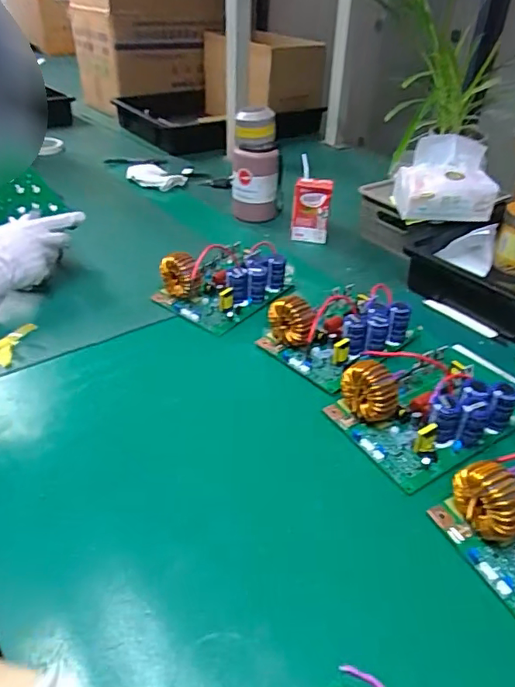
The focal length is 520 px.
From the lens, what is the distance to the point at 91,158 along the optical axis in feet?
4.785

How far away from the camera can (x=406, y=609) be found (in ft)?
1.524

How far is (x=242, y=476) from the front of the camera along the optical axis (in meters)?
0.567

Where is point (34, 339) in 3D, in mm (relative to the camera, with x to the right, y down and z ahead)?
(-296, -6, 692)

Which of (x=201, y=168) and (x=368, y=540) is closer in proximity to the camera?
(x=368, y=540)

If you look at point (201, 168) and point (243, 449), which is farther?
point (201, 168)

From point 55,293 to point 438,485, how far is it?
0.609m

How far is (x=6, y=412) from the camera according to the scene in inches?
23.29

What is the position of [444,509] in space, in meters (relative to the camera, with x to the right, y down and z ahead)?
(0.181, 0.160, 0.500)

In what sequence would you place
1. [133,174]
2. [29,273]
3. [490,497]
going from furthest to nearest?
1. [133,174]
2. [29,273]
3. [490,497]

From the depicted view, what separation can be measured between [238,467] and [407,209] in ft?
1.791

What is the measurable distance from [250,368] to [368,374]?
176 mm

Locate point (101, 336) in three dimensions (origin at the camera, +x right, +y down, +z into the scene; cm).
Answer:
(-21.3, -1.0, 71.0)

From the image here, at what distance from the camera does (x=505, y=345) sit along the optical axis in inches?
29.24

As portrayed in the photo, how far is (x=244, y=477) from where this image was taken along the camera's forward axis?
1.859ft

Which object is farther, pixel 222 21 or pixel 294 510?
pixel 222 21

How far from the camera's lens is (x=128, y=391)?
64.8cm

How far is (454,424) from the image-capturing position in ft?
1.782

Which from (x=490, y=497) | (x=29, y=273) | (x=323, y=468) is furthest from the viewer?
(x=29, y=273)

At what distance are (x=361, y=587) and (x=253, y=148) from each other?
83.3 centimetres

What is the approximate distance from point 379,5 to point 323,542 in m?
1.213

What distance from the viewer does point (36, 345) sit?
68.6 cm

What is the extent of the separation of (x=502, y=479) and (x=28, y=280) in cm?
64.4
